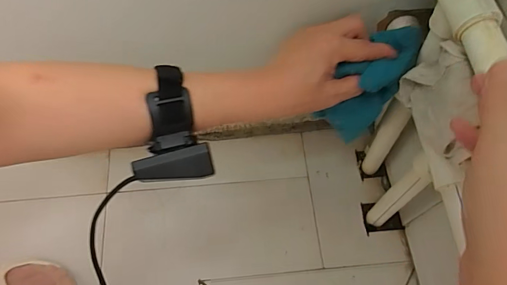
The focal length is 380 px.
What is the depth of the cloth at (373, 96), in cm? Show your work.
Endpoints: (417, 26), (337, 132)
True size ≈ 13.0 cm
Size in pixels = √((417 - 337)² + (132 - 26)²) = 133 px
Depth = focal length · true size / size in pixels = 380 · 13.0 / 133 = 37.1 cm
